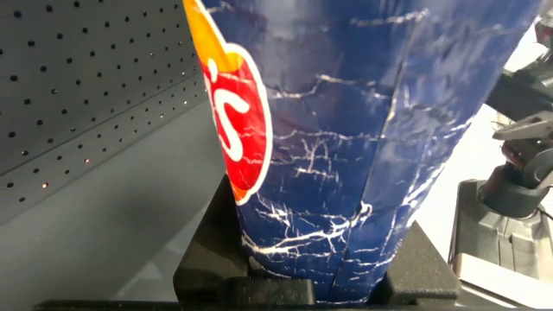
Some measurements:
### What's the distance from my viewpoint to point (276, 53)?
That's 3.7 centimeters.

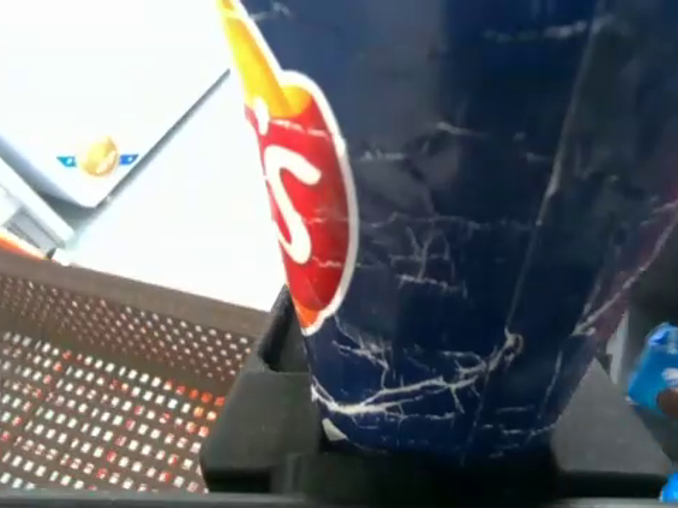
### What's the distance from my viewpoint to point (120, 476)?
That's 30.2 centimeters.

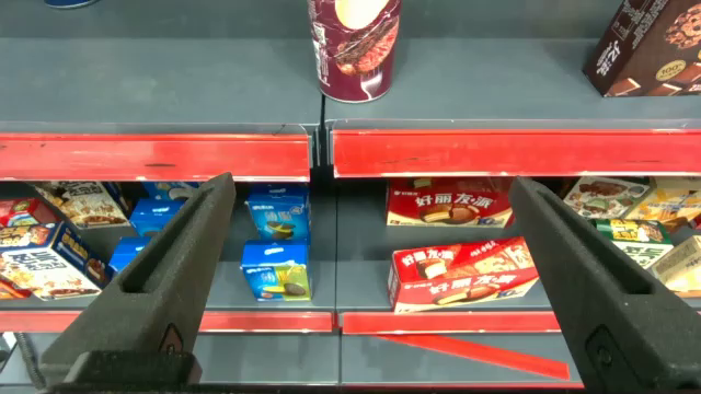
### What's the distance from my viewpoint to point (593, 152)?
That's 30.6 centimeters.

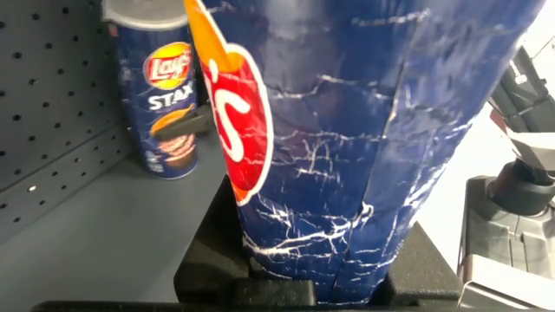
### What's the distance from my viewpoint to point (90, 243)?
That's 28.9 centimeters.

